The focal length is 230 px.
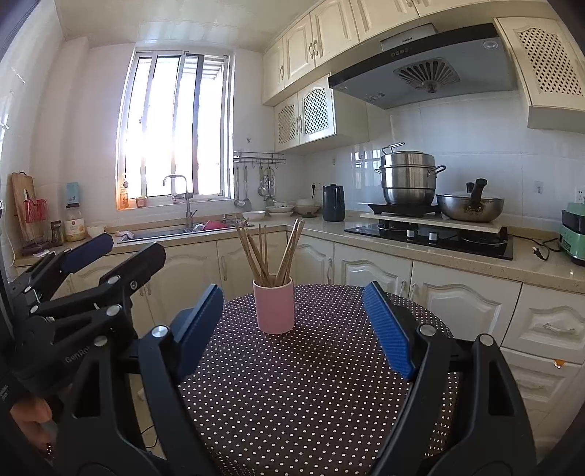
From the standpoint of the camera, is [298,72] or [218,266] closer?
[218,266]

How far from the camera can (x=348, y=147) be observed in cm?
158.6

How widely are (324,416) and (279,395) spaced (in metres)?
0.075

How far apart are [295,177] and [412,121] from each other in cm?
113.0

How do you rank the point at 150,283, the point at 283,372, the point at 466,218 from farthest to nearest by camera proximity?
the point at 150,283 > the point at 466,218 > the point at 283,372

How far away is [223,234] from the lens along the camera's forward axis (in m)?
1.134

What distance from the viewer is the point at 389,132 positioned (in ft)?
4.155

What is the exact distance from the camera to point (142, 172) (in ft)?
4.479

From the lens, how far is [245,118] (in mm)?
1681

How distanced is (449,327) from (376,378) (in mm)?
486

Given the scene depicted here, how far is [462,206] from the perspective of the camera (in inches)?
24.82

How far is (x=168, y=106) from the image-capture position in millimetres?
1408

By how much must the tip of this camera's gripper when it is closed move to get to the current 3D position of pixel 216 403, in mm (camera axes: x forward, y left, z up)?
(105, 112, -217)

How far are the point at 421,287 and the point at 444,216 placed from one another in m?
0.364

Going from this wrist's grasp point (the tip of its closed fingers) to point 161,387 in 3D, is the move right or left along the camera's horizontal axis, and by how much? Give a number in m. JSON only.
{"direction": "left", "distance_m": 0.038}

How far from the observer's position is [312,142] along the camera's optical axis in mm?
1474

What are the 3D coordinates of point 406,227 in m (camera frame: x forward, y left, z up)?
(0.906, -0.497, -0.003)

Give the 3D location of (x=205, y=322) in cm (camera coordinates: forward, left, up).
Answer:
(8.3, 3.7, -4.0)

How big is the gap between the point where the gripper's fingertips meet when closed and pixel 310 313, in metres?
0.413

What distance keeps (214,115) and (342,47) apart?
3.818 ft

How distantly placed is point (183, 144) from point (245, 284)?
1177 mm

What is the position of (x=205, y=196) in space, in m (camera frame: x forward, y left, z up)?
(1.662, 0.691, 0.235)

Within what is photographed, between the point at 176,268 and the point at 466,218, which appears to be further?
the point at 176,268

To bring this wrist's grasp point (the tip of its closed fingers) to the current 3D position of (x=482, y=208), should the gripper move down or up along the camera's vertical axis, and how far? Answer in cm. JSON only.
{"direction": "up", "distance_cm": 9.9}

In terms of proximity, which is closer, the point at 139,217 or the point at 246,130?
the point at 139,217

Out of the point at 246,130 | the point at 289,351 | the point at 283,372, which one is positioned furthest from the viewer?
the point at 246,130

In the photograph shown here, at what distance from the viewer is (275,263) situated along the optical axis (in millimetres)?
1315
